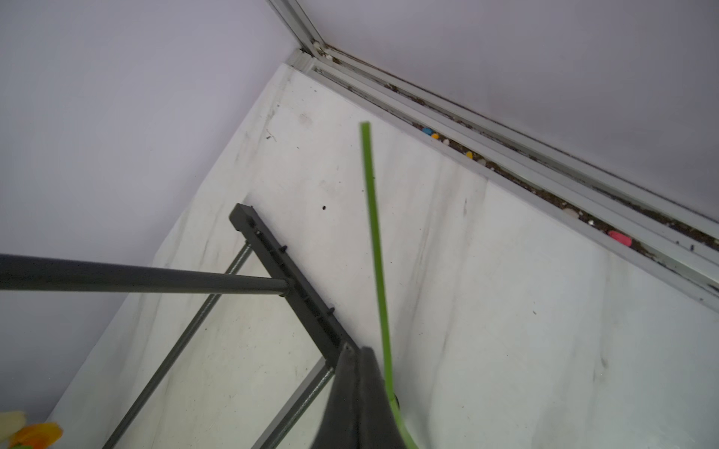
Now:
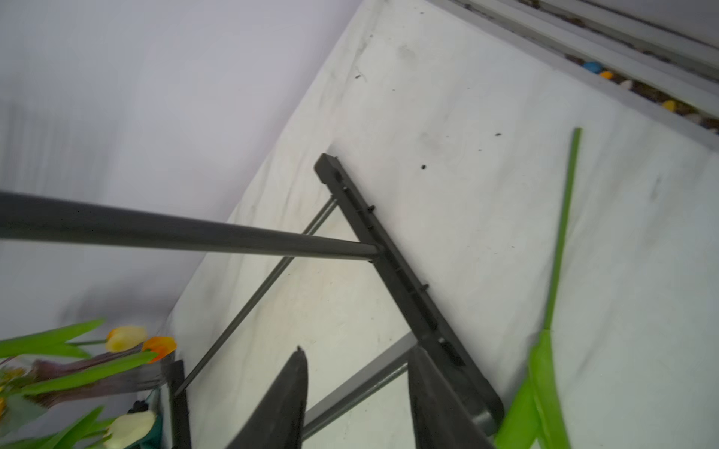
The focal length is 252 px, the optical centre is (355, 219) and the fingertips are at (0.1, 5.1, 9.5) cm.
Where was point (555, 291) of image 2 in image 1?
[421, 290]
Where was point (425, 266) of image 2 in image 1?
[331, 292]
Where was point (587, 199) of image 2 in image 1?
[431, 219]
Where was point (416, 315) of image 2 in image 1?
[323, 337]
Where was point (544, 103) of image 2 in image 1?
[399, 155]
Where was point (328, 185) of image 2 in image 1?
[242, 232]
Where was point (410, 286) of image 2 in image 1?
[316, 311]
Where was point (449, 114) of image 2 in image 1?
[339, 165]
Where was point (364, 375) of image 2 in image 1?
[282, 413]
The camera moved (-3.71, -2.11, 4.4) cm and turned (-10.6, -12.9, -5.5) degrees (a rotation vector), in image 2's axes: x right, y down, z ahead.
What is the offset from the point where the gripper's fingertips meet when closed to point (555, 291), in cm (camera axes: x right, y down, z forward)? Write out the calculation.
In image 1: (421, 290)
Lens distortion: small
With the camera's turn undone = (421, 290) rotated by (10.6, 12.9, 5.5) degrees = (477, 254)
Disparity in x = 477 − 555 = -78 px
Pixels from centre = 477 − 355 = 122 px
Depth = (focal length × move right − pixels from centre × move ahead) / disparity = (252 × (-3.71) − 122 × 4.4) / (-78) = (-934.92 − 536.8) / (-78) = -1471.72 / (-78) = 18.9 cm
Right of the camera ≈ 15.1 cm
Down from the camera ≈ 5.1 cm
Offset = (right, down, depth) − fingertips = (15.1, 5.1, 18.9) − (0.1, 5.1, 9.5) = (15.0, 0.0, 9.4) cm
Between the fingers? no
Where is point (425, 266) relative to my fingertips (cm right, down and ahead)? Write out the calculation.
In image 1: (331, 292)
Lens distortion: small
With the camera's turn undone = (331, 292) rotated by (10.6, 12.9, 5.5) degrees = (383, 244)
Disparity in x = 383 − 425 = -42 px
Pixels from centre = 383 − 355 = 28 px
Depth = (focal length × move right − pixels from centre × move ahead) / disparity = (252 × (-3.71) − 28 × 4.4) / (-42) = (-934.92 − 123.2) / (-42) = -1058.12 / (-42) = 25.2 cm
Right of the camera ≈ 7.1 cm
Down from the camera ≈ 4.5 cm
Offset = (right, down, depth) − fingertips = (7.1, 4.5, 25.2) − (0.1, 5.1, 9.5) = (7.0, -0.6, 15.7) cm
Between the fingers? no
